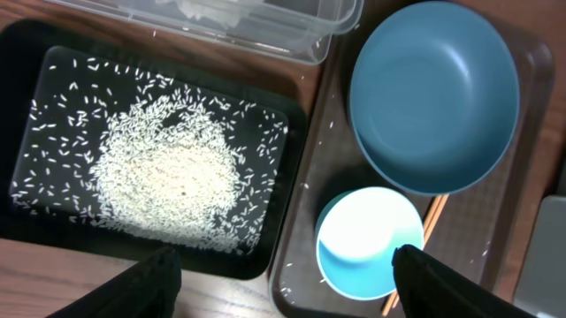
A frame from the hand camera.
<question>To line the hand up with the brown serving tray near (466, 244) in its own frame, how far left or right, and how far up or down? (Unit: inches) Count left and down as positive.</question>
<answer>[-9.4, 7.6]</answer>
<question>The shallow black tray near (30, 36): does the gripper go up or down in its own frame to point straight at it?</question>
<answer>up</answer>
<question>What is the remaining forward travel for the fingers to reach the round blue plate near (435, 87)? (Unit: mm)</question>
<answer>283</answer>
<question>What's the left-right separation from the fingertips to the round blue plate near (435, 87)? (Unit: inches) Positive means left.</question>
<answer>-7.3</answer>
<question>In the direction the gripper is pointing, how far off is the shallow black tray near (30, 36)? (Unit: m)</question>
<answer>0.200</answer>
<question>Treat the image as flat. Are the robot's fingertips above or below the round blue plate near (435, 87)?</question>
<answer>below</answer>
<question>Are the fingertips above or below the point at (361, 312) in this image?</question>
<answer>above</answer>
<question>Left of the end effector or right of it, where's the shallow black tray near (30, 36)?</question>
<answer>left</answer>
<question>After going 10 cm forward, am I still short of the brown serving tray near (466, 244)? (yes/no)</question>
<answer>yes</answer>
